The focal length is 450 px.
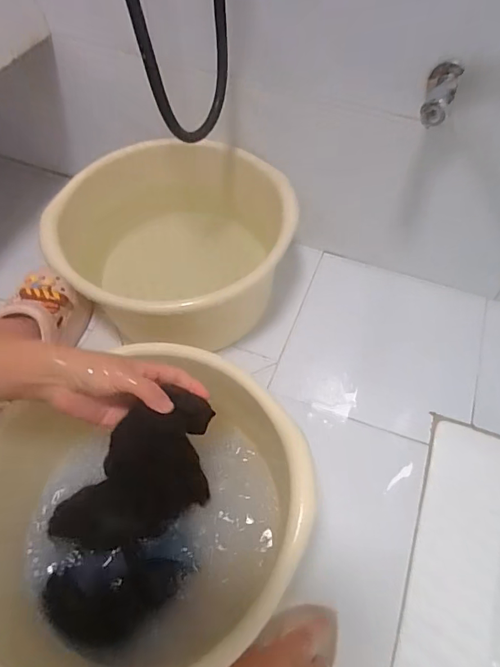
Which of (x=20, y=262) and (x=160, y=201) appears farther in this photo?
(x=20, y=262)

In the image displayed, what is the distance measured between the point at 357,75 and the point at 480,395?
1.826 feet

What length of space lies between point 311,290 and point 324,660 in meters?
0.554

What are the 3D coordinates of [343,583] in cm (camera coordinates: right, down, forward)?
(12.1, 31.9, 56.8)

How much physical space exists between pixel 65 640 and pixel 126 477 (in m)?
0.173

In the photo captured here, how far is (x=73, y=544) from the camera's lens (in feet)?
1.734

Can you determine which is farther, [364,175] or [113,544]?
[364,175]

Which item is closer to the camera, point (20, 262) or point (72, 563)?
point (72, 563)

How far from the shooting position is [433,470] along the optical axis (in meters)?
0.616

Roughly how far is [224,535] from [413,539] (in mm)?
253

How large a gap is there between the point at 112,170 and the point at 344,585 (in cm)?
70.2

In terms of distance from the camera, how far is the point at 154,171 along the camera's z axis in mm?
756

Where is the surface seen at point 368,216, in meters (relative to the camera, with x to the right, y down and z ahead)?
(0.214, -0.211, 0.794)

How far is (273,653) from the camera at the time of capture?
42.3 centimetres

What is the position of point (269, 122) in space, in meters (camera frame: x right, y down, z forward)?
(0.033, -0.339, 0.723)

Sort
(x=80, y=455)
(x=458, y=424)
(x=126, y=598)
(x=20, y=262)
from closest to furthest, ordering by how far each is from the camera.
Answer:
(x=126, y=598)
(x=80, y=455)
(x=458, y=424)
(x=20, y=262)

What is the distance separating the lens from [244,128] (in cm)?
73.4

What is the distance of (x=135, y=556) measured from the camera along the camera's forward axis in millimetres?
524

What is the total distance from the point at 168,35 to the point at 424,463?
0.940 meters

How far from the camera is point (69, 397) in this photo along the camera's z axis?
1.384 ft

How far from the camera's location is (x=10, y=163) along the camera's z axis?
1.018 meters

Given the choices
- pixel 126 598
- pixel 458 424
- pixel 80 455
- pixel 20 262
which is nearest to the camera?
pixel 126 598

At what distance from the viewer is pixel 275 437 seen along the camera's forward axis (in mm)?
580
